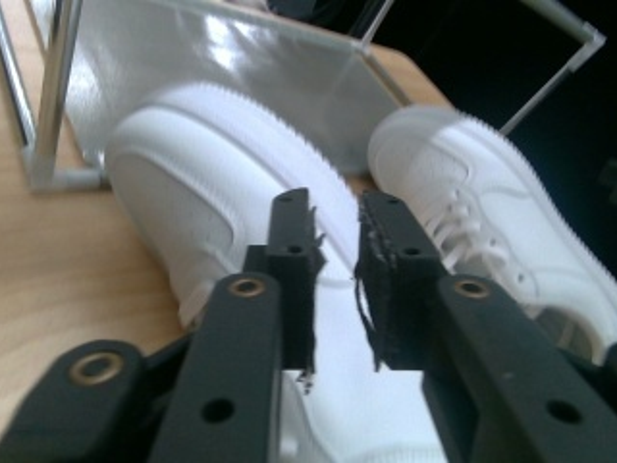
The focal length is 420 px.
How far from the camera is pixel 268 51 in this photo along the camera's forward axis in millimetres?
479

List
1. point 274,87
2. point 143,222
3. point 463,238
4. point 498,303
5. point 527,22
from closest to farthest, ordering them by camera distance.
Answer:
1. point 498,303
2. point 143,222
3. point 463,238
4. point 274,87
5. point 527,22

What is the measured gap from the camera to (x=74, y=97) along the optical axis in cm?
28.4

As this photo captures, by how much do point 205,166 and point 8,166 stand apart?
0.417 ft

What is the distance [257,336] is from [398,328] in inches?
1.38

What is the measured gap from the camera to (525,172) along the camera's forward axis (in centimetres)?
33.9

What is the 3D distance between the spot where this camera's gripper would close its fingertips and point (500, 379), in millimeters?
62

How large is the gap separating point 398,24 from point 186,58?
4.560ft

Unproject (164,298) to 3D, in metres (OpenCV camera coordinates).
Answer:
(-0.079, 0.036, 0.229)

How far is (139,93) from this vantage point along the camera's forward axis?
1.052 feet

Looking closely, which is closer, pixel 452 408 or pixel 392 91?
pixel 452 408

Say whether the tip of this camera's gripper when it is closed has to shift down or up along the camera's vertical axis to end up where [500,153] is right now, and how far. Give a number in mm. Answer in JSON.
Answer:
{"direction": "up", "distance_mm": 59}

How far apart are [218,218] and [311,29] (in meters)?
0.493

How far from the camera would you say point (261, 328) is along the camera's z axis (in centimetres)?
6.4

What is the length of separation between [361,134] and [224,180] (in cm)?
31.0

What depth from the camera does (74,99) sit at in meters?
0.282

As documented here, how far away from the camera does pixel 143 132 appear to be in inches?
7.50

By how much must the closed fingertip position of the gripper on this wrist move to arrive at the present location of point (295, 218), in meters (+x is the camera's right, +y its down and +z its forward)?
(-0.008, 0.002, -0.010)

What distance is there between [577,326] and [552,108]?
987 millimetres

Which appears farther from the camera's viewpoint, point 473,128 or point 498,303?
point 473,128

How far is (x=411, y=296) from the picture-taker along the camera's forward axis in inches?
3.26

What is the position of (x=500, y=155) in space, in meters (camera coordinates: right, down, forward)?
(0.156, -0.062, 0.338)

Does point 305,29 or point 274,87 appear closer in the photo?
point 274,87

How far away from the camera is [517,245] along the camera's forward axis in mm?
306

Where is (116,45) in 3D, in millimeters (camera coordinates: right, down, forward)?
(-159, -154, 344)

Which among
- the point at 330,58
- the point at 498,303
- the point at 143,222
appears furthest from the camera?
the point at 330,58

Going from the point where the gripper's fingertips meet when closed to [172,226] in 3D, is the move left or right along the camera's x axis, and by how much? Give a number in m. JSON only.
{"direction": "left", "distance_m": 0.069}
